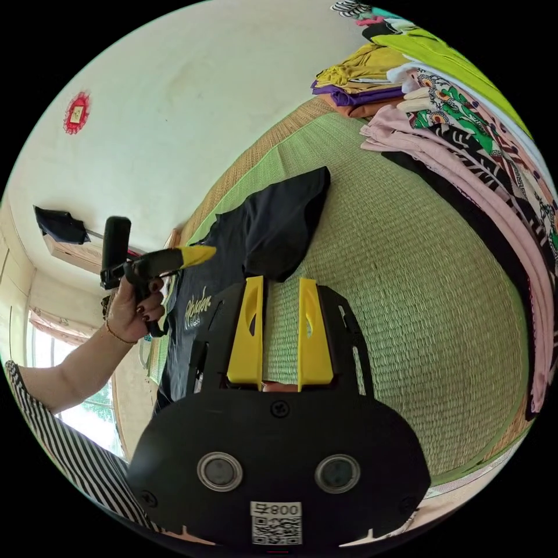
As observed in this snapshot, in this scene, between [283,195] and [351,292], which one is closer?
[351,292]

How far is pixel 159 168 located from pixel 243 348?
3.654 feet

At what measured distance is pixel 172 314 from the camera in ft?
2.143

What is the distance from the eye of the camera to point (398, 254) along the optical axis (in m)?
0.153

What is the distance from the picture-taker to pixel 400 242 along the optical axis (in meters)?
0.153

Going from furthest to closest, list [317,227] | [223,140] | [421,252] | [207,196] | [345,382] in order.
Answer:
[207,196] > [223,140] > [317,227] > [421,252] > [345,382]

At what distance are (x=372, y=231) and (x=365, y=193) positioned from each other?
0.070 m

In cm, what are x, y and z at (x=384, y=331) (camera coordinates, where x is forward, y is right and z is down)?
(14.4, 10.6, 5.0)

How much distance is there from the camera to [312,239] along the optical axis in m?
0.239

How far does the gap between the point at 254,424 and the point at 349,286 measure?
0.572 ft

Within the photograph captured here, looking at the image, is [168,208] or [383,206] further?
[168,208]

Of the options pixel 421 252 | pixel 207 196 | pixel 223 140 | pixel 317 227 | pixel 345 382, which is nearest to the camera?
pixel 345 382

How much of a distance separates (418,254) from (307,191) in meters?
0.208

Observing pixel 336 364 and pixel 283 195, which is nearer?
pixel 336 364

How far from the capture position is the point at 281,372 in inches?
8.24

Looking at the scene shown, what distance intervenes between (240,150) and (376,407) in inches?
38.78

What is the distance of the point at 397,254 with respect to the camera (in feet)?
0.502

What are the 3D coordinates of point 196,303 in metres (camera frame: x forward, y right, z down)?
(0.493, -0.278, 0.067)

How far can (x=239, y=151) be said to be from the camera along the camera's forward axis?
0.668 m

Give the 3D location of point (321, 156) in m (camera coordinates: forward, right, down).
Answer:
(0.284, 0.086, -0.272)

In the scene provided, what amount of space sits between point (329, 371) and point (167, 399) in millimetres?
758

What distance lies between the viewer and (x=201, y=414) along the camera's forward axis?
0.040m

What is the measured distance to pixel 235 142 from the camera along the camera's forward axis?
618 mm
